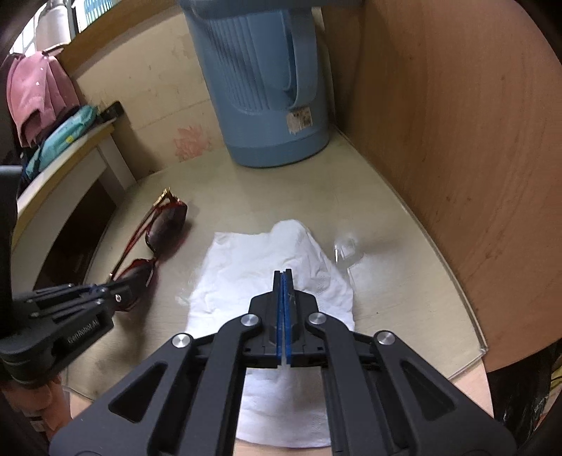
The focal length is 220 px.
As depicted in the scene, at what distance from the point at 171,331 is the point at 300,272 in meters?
0.115

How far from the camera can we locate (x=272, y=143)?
0.244 metres

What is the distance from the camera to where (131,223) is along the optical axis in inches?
10.36

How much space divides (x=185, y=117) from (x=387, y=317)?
42.5cm

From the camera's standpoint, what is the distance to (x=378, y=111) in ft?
0.626

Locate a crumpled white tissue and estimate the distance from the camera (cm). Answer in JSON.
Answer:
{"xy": [246, 260], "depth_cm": 17.0}

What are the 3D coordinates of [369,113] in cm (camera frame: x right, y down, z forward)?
(10.1, -12.9, 21.2)

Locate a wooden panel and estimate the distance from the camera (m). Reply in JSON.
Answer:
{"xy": [457, 140], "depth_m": 0.099}

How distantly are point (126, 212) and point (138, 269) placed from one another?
0.178m

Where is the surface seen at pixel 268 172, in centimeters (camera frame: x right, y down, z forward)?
(-1.6, -6.7, 26.8)

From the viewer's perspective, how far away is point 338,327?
0.071 meters

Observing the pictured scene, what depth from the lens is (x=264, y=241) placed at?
0.587 feet

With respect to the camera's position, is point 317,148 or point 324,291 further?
point 317,148

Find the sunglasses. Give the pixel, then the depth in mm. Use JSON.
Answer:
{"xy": [165, 225], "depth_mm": 209}

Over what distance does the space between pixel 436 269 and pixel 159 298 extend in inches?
9.38

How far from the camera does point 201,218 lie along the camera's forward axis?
23.3cm

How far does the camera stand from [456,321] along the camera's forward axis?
0.341ft

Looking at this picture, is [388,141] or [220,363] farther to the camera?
[388,141]

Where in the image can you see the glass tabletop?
(386,281)

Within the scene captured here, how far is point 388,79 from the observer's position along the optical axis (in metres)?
0.149

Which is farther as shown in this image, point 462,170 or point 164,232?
point 164,232

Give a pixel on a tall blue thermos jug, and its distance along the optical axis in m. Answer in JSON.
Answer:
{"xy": [267, 88], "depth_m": 0.195}
